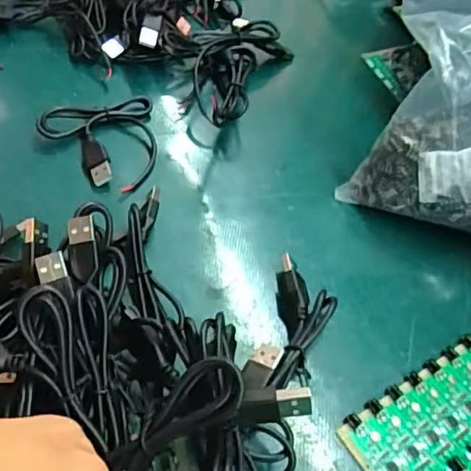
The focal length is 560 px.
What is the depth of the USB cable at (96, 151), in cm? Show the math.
Edges: (38, 133), (153, 133)
Physical size: about 7.5 cm
Apparent size = 153 - 38 = 115 px
Depth = focal length * physical size / apparent size = 560 * 7.5 / 115 = 36.5 cm
